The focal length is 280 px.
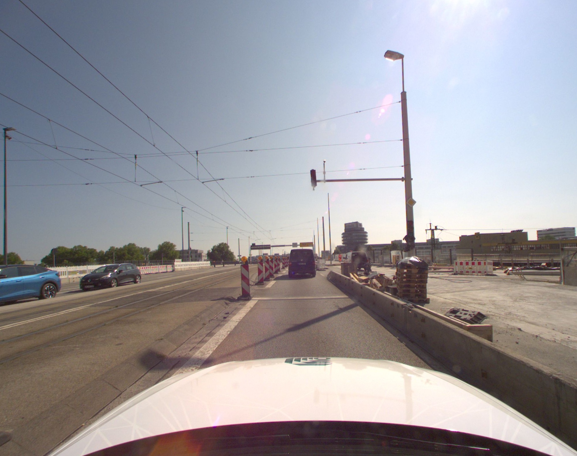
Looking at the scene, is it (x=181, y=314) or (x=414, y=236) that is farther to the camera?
(x=414, y=236)

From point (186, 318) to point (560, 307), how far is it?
9.35 m

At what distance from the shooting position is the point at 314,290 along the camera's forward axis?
11836mm

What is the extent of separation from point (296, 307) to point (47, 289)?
11855 mm

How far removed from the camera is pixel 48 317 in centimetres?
737

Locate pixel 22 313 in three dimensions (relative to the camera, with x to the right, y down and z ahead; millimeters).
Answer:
(-7726, 2485, 8441)

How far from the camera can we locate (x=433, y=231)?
141ft

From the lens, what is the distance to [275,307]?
8.10m

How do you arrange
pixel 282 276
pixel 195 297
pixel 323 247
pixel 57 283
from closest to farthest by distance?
1. pixel 195 297
2. pixel 57 283
3. pixel 282 276
4. pixel 323 247

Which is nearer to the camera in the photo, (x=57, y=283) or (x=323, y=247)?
(x=57, y=283)

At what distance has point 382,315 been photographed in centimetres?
648

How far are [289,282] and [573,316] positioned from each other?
37.2ft

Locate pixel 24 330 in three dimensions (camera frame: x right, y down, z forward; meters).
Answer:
(-5.63, 2.17, 6.16)

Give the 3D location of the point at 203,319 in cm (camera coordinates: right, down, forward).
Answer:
(-195, 210, 642)

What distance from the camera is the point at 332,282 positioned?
14.8 m

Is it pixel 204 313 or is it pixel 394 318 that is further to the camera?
pixel 204 313

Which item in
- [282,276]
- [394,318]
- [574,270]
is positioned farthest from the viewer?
[282,276]

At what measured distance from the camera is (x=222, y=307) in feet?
26.5

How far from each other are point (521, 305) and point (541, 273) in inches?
675

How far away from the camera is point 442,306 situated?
741 cm

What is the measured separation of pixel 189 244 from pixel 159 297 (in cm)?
5155

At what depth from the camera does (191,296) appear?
10.2 meters

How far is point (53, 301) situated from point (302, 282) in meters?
10.5
